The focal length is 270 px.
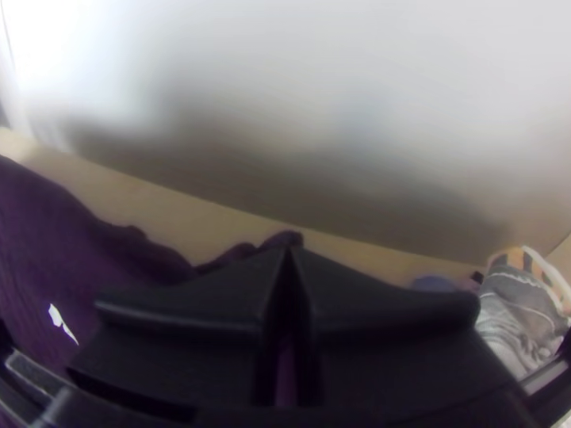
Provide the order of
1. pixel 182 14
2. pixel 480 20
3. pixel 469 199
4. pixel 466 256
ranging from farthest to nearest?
pixel 466 256, pixel 469 199, pixel 182 14, pixel 480 20

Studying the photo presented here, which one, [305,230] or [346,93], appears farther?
[346,93]

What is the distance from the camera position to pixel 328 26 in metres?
0.281

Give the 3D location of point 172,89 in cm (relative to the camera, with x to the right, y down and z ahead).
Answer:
(-20.6, -21.8, 42.4)

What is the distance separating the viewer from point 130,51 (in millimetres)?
382

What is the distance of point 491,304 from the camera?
0.451ft

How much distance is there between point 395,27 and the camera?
0.256 meters

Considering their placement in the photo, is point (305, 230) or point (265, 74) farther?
point (265, 74)

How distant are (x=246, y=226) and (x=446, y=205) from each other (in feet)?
1.225

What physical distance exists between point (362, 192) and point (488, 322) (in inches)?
14.44

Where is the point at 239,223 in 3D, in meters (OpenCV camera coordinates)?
(-0.048, 0.011, 0.287)

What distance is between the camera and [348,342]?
0.039 meters

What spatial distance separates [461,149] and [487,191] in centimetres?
11.4

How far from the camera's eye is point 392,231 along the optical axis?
1.753 feet

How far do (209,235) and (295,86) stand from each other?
0.240m

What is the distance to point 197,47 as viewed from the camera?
0.350 meters

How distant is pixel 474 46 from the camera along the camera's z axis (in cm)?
23.3

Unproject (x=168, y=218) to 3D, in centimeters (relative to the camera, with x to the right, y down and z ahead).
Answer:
(-12.9, 0.7, 28.3)

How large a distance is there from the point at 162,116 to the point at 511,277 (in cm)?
58.3

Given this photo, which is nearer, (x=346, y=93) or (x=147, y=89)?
(x=346, y=93)

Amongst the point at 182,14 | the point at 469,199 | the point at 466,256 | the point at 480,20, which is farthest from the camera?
the point at 466,256

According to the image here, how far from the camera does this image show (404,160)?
0.401 m

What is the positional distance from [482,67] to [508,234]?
38.9cm
